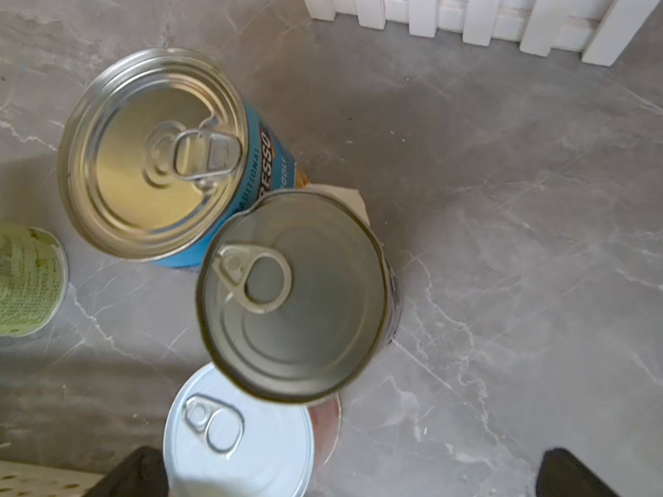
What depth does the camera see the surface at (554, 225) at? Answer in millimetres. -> Approximately 235 mm.
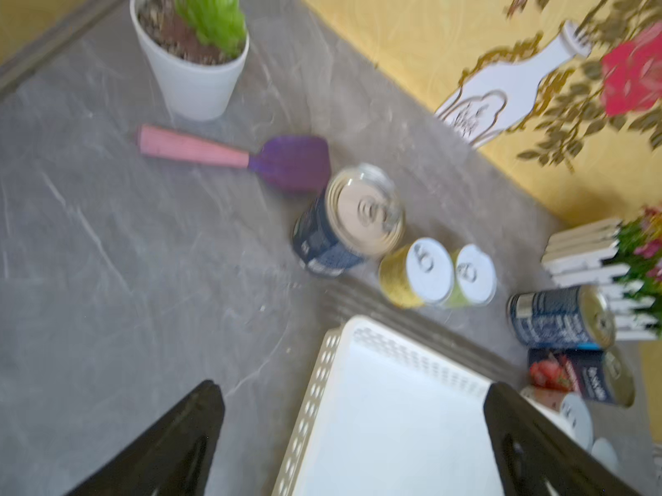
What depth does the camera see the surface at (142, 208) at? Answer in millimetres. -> Approximately 281 mm.
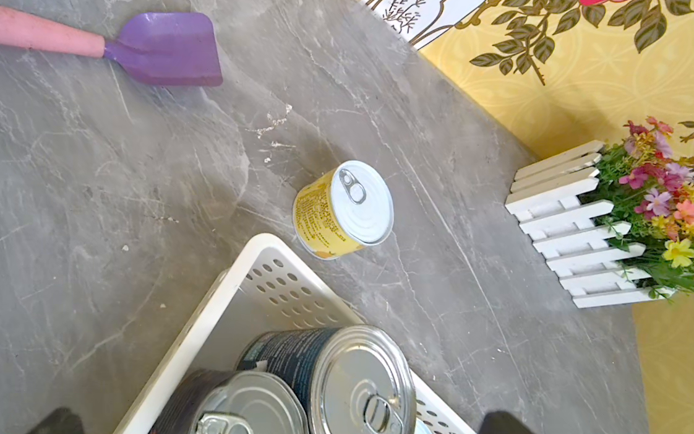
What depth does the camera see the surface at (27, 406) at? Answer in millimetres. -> Approximately 231 mm.
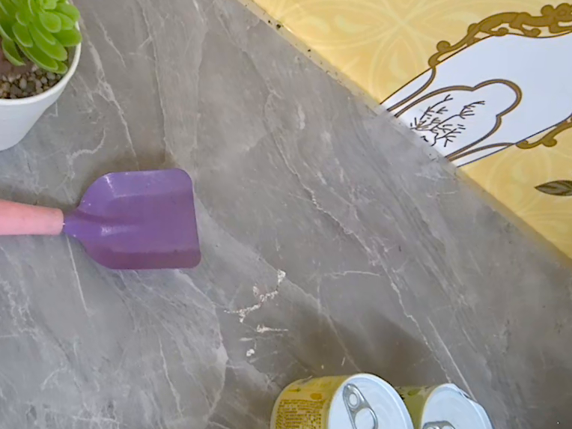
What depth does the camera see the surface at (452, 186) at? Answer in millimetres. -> Approximately 610 mm.
